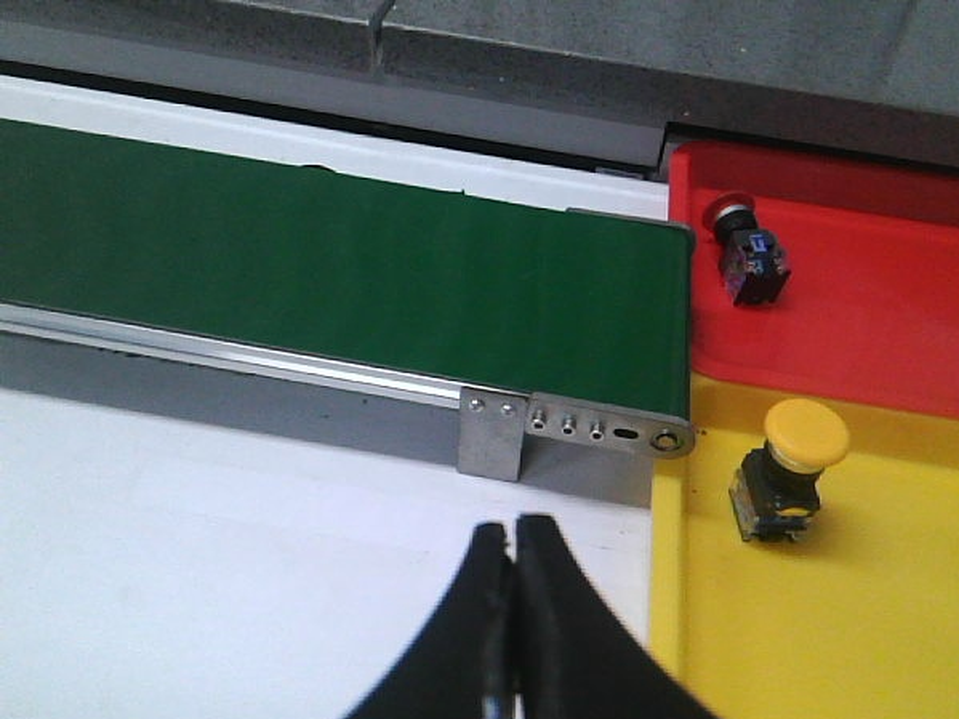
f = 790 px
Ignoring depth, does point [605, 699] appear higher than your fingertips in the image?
No
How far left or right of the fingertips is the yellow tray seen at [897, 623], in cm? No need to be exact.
Right by 18 centimetres
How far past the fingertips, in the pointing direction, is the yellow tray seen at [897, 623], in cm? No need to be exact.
22 centimetres
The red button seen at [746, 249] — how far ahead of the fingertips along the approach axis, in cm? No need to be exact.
41 centimetres
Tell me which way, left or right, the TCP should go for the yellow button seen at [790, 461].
Right
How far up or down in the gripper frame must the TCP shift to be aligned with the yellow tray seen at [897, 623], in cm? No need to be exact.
Down by 18 centimetres
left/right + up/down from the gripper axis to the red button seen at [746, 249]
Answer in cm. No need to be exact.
Right by 15 centimetres and down by 4 centimetres
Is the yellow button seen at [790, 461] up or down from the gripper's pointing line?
Down
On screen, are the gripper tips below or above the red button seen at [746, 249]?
Below
